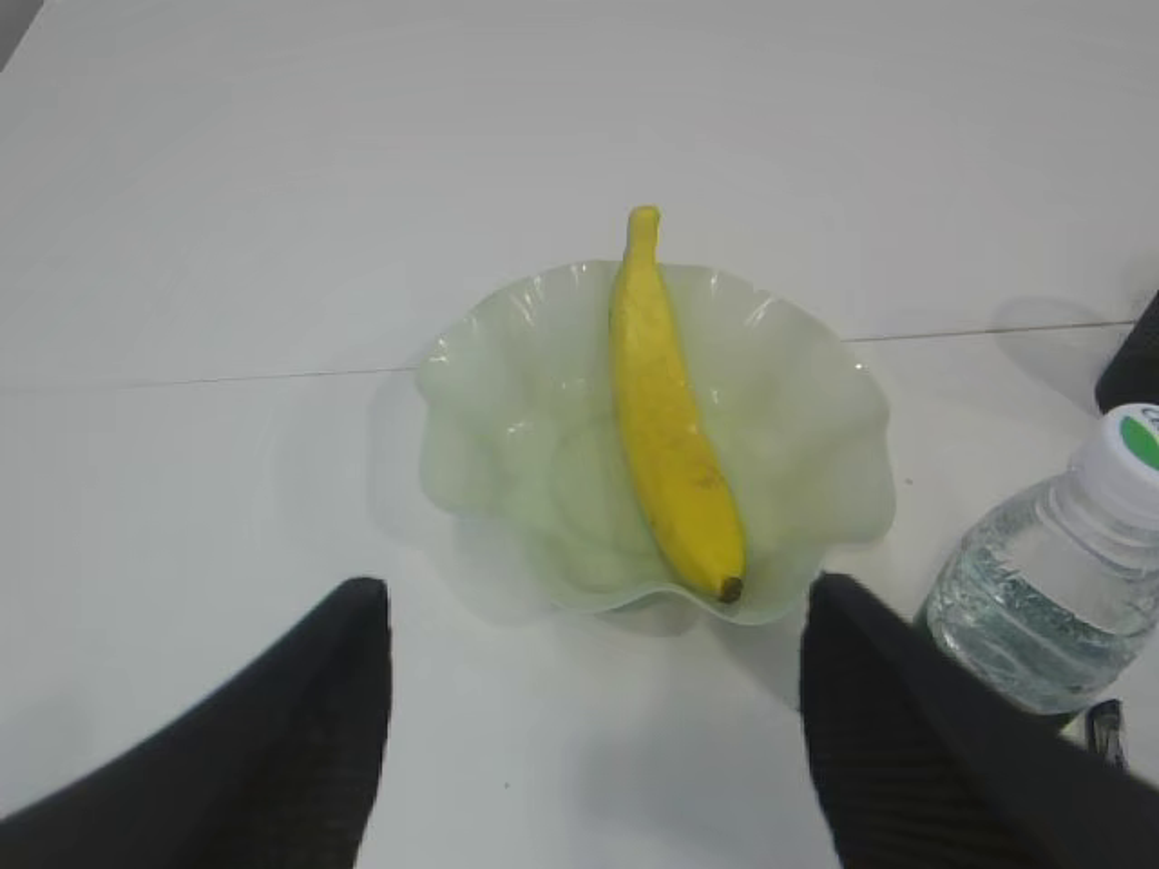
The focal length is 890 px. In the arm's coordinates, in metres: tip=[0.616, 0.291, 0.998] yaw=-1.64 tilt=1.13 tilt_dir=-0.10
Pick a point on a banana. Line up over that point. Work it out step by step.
Banana: pixel (667, 426)
Spot straight below the gripper: below the image
Error right in the image ≈ 0.052 m
Error up in the image ≈ 0.224 m
Image right, in the arm's axes = (cos(yaw), sin(yaw)) = (cos(-1.64), sin(-1.64)) = (-0.069, -0.998)
Image up, in the arm's axes = (-sin(yaw), cos(yaw)) = (0.998, -0.069)
Move = error right × image right + error up × image up = 0.052 × (-0.069, -0.998) + 0.224 × (0.998, -0.069) = (0.220, -0.067) m
Target = tip + move = (0.616, 0.291) + (0.220, -0.067) = (0.836, 0.224) m
Distance to move = √(0.220² + (-0.067)²) = 0.230 m
Lined up already (within 0.02 m)? 0.230 ≥ 0.02, so no
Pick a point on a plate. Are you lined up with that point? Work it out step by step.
Plate: pixel (815, 453)
Spot straight below the gripper: below the image
Error right in the image ≈ 0.124 m
Error up in the image ≈ 0.219 m
Image right, in the arm's axes = (cos(yaw), sin(yaw)) = (cos(-1.64), sin(-1.64)) = (-0.069, -0.998)
Image up, in the arm's axes = (-sin(yaw), cos(yaw)) = (0.998, -0.069)
Move = error right × image right + error up × image up = 0.124 × (-0.069, -0.998) + 0.219 × (0.998, -0.069) = (0.210, -0.139) m
Target = tip + move = (0.616, 0.291) + (0.210, -0.139) = (0.826, 0.152) m
Distance to move = √(0.210² + (-0.139)²) = 0.252 m
Lined up (within 0.02 m)? 0.252 ≥ 0.02, so no
